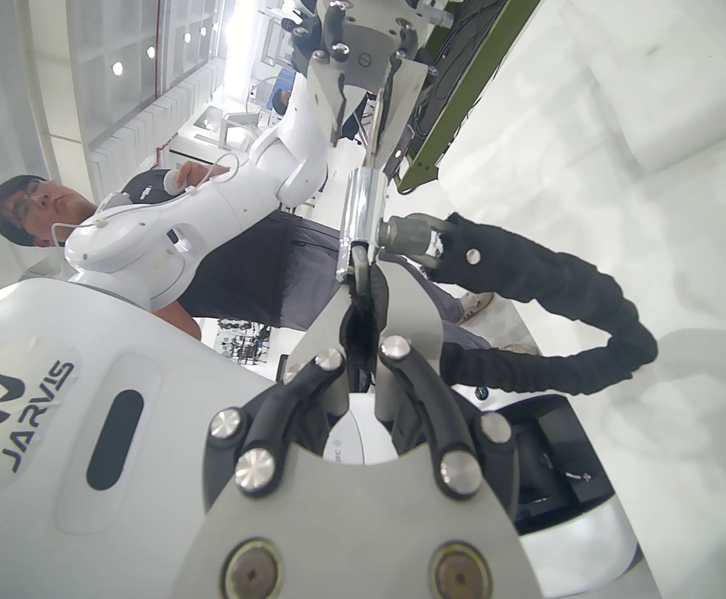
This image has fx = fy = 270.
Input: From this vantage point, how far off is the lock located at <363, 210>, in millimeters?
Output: ~120 mm
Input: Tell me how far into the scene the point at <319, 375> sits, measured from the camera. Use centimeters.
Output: ~7.7 cm
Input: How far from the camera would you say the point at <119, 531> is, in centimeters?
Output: ~16.6 cm
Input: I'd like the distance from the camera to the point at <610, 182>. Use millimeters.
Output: ~278 mm
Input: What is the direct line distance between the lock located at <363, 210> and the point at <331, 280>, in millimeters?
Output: ~744 mm
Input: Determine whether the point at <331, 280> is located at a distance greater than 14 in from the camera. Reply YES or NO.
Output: YES
